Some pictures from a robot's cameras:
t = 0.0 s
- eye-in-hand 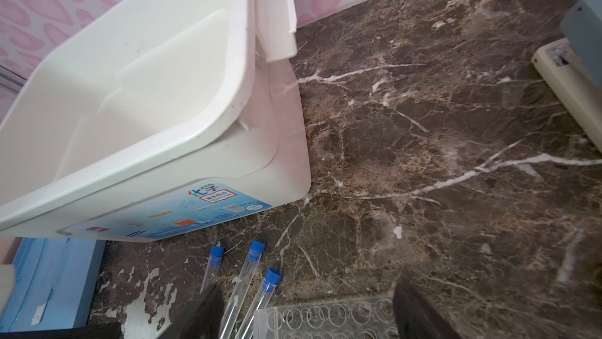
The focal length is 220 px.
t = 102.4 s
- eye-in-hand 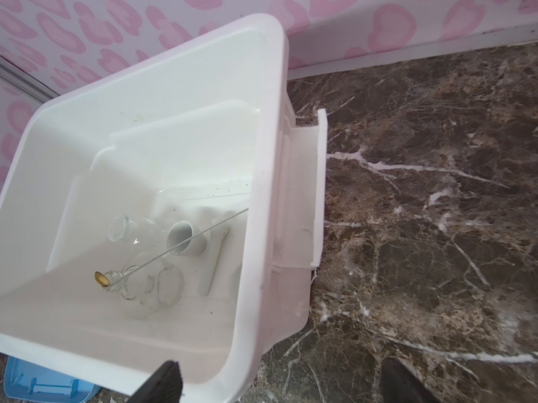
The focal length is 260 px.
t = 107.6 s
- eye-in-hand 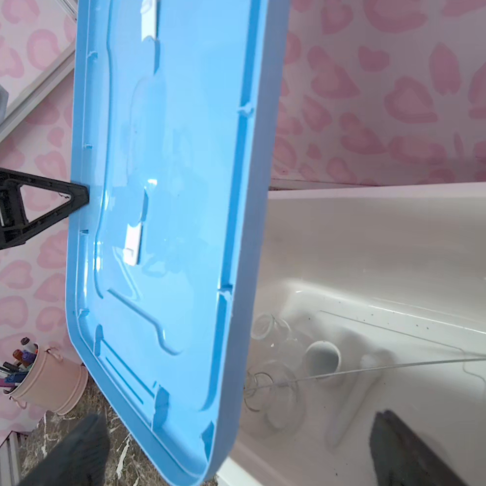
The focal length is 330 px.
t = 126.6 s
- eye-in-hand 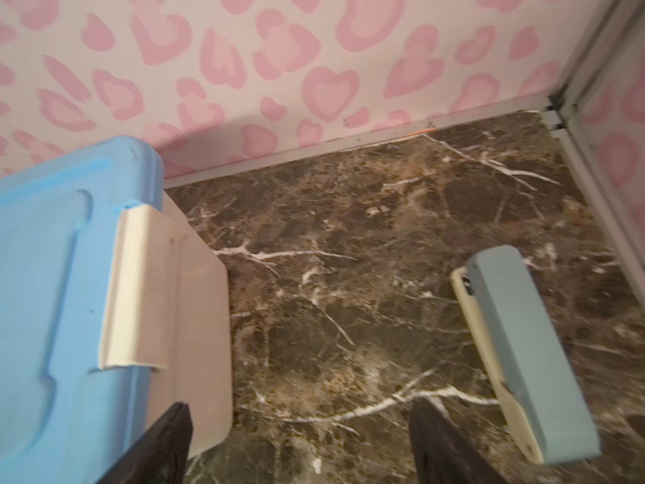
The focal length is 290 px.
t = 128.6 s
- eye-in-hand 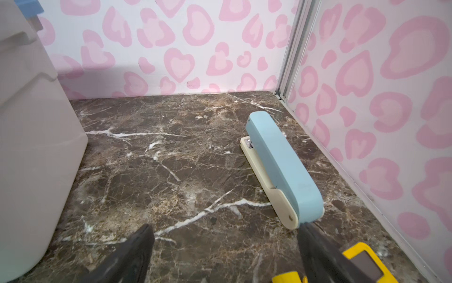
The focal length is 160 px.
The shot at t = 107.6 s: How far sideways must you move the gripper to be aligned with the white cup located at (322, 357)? Close to 4 in right.
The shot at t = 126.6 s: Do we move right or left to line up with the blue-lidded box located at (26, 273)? Left, I think.
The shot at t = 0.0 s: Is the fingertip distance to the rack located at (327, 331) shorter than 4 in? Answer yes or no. No
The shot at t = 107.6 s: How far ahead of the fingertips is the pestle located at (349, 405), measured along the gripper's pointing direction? I'd say 7 in.
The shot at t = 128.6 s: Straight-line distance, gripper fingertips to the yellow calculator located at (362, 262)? Close to 6 in.
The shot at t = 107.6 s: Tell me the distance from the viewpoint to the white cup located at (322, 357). 15 in from the camera.
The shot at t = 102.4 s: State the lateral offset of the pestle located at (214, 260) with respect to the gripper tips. Roughly 3 in left for the pestle located at (214, 260).
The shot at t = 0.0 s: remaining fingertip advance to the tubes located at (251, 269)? Around 5 in to go.
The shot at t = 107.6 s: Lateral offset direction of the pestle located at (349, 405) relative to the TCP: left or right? Pretty sure it's right.
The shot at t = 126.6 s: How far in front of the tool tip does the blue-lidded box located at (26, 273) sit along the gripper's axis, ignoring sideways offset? Something like 4 in.
